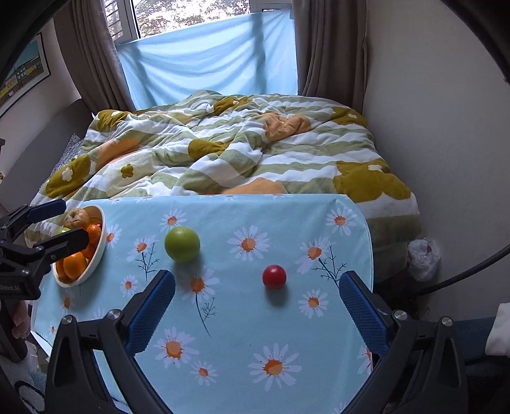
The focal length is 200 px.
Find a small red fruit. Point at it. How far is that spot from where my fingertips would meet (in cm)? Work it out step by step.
Where the fingertips would meet: pixel (256, 271), depth: about 12.9 cm
Small red fruit: pixel (273, 276), depth: about 23.7 cm
Forward = object depth - fingertip depth = 23.7 - 12.9 = 10.8 cm
Right of the fingertips: about 2.2 cm
Down from the fingertips: about 3.7 cm
Total distance = sqrt(forward^2 + right^2 + down^2) = sqrt(10.8^2 + 2.2^2 + 3.7^2) = 11.6 cm
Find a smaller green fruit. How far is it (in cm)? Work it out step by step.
Position in the image: (181, 240)
Opposite edges: (177, 226), (186, 261)
Size in the image = sqrt((186 - 177)^2 + (261 - 226)^2) = 36 px
Actual size: about 5.0 cm
Depth = focal length * actual size / size in the image = 200 * 5.0 / 36 = 27.8 cm
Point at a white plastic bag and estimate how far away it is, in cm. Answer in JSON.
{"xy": [418, 270], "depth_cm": 48.1}
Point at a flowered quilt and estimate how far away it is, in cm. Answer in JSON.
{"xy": [211, 143], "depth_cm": 69.3}
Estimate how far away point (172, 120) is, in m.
0.834
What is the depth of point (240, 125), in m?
0.825
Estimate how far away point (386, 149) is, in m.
0.794
